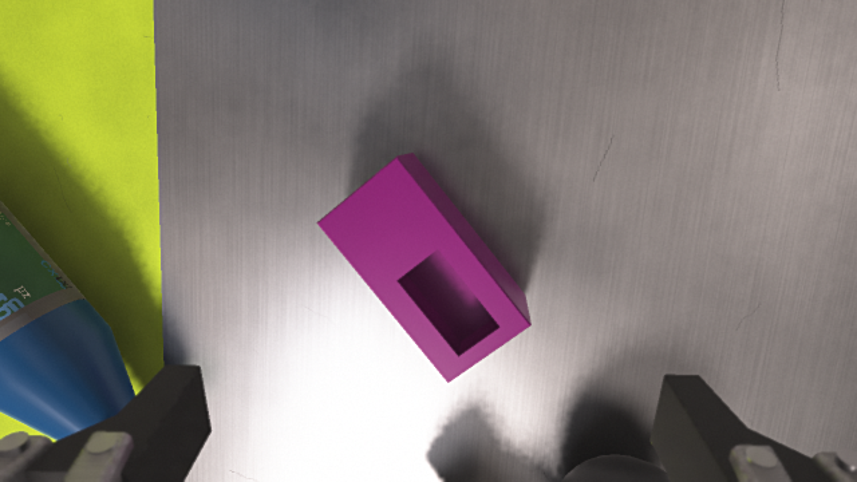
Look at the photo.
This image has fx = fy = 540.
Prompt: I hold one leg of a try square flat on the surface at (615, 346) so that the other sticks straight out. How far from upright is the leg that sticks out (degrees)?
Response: 0

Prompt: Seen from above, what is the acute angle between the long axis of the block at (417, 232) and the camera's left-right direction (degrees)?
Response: 51

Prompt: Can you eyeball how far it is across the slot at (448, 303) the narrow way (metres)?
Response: 0.017

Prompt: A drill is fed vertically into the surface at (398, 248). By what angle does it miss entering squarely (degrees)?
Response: 0

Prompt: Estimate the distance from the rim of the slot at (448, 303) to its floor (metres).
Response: 0.013

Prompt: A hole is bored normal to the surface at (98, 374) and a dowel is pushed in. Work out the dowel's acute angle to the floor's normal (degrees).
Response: 74

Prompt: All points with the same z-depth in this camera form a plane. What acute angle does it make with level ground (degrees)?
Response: 13

